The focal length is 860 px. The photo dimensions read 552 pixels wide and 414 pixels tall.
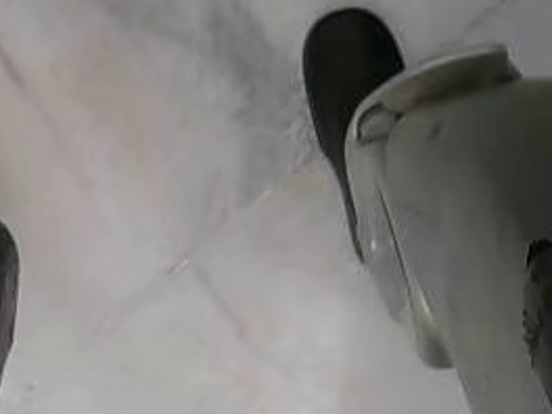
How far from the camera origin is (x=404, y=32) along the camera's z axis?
2.024 feet

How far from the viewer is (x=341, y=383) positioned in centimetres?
66.9

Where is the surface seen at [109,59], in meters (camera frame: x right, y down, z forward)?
(-0.125, -0.111, 0.620)

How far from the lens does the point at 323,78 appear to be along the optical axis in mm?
609

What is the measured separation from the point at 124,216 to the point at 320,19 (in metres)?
0.210

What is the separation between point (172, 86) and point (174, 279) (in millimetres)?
149

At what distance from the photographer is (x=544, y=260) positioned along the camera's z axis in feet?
0.346

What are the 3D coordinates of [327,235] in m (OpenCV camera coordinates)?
(0.038, 0.021, 0.650)

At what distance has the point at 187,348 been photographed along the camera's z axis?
0.661 metres

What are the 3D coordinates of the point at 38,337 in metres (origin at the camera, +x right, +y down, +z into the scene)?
(-0.189, 0.104, 0.659)

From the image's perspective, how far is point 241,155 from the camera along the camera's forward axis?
25.04 inches

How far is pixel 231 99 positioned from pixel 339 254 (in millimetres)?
145

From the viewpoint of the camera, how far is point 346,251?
2.162ft

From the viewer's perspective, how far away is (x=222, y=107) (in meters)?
0.628

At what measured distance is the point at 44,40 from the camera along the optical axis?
2.023ft
